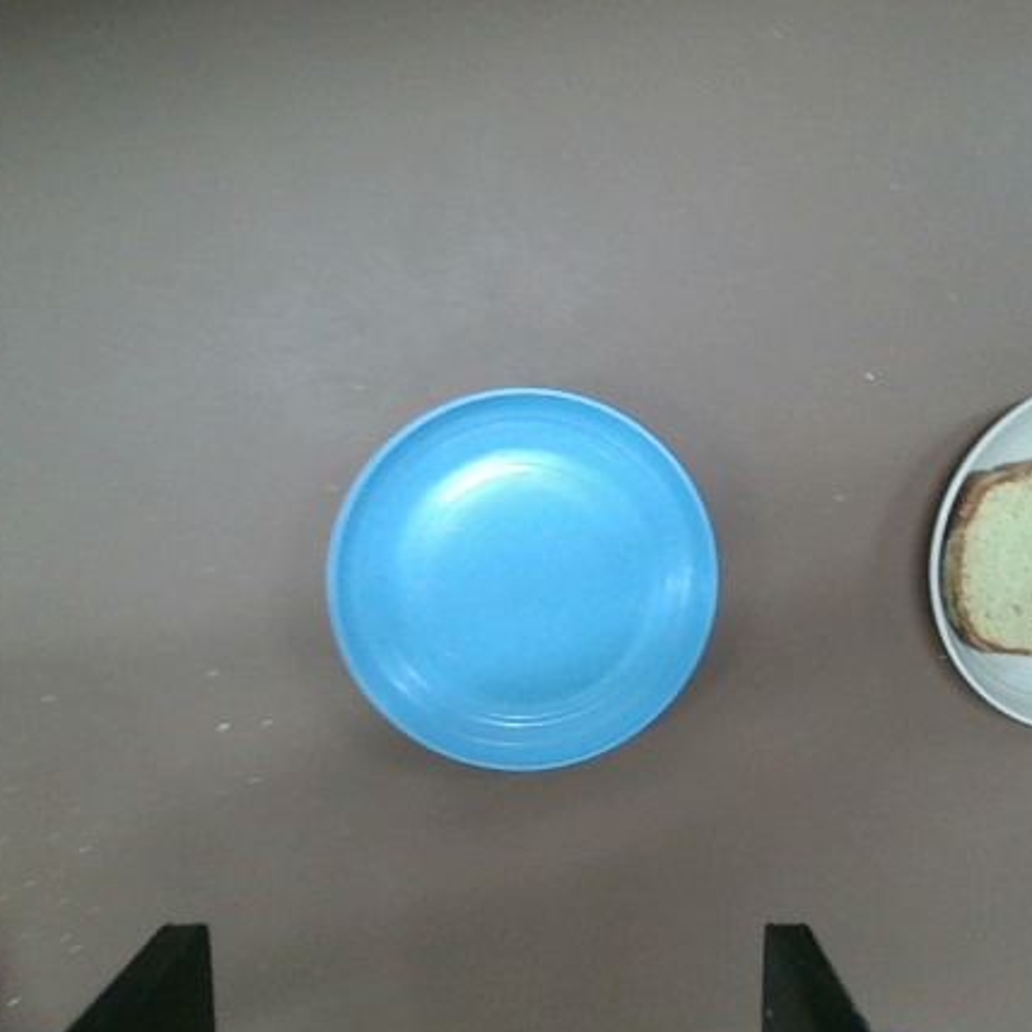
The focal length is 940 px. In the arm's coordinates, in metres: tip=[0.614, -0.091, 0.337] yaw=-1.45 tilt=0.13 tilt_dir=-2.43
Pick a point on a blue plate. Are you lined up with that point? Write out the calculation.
Blue plate: at (524, 567)
Spot straight below the gripper: (483, 582)
Error right in the picture ≈ 0.022 m
Error up in the picture ≈ 0.006 m
Picture right, in the arm's axes = (cos(yaw), sin(yaw)) = (cos(-1.45), sin(-1.45)) = (0.121, -0.993)
Picture up, in the arm's axes = (-sin(yaw), cos(yaw)) = (0.993, 0.121)
Move = error right · picture right + error up · picture up = 0.022 · (0.121, -0.993) + 0.006 · (0.993, 0.121) = (0.009, -0.021) m
Goal = tip + move = (0.614, -0.091) + (0.009, -0.021) = (0.623, -0.112) m
Length of the move = √(0.009² + (-0.021)²) = 0.023 m
Lined up (within 0.02 m)? 0.023 ≥ 0.02, so no
